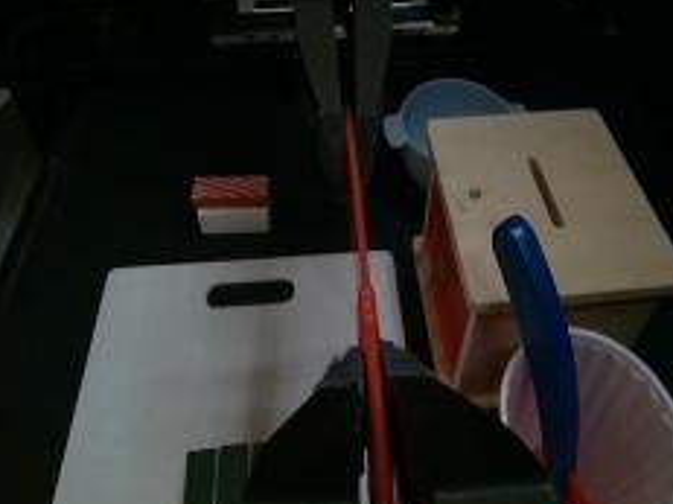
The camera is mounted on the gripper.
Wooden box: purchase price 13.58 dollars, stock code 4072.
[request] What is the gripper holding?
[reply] It is holding a long, thin red object.
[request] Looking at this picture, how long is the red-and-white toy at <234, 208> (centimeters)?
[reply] ~7.4 cm
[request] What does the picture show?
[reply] A dim view of a gripper with a thin red object over a dark table holding a white cutting board, a wooden box, a bowl, a white cup and a small red-and-white toy.
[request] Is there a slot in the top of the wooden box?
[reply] Yes, there is.
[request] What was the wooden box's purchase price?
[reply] 13.58 dollars
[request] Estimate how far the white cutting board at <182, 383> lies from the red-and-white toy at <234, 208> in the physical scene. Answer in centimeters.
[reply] ~14.2 cm
